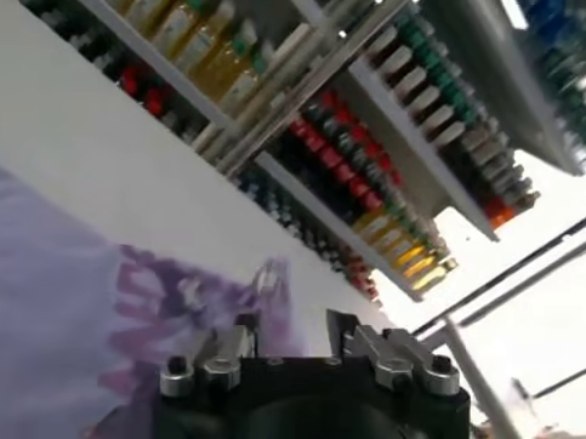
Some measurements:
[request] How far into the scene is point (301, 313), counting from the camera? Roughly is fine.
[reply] About 50 cm.
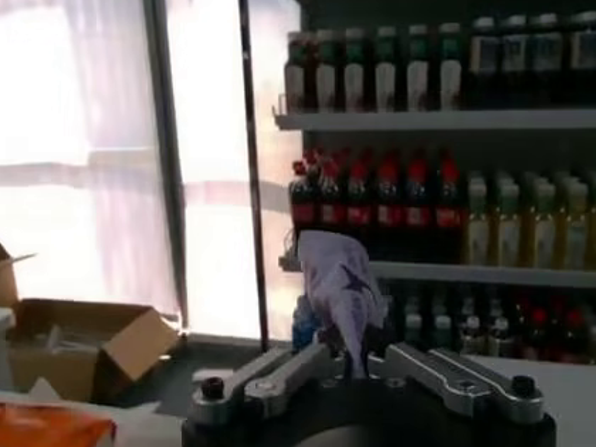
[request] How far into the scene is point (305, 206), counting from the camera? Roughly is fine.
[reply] About 119 cm.
